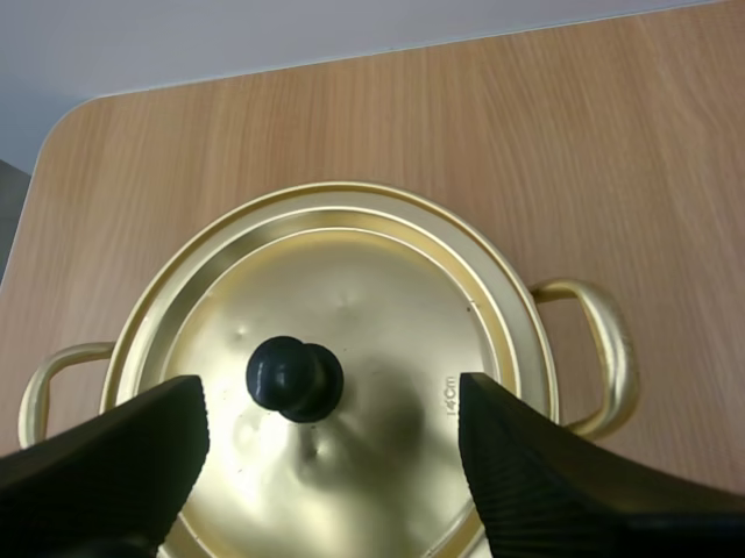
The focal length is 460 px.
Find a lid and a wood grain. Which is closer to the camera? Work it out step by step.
Lid: pixel (366, 272), depth ≈ 17.7 cm
Wood grain: pixel (586, 142), depth ≈ 25.0 cm
Comparison: 17.7 < 25.0
Closer: lid
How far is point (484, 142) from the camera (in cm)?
26.2
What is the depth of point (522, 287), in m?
0.155
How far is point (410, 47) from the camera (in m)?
0.296
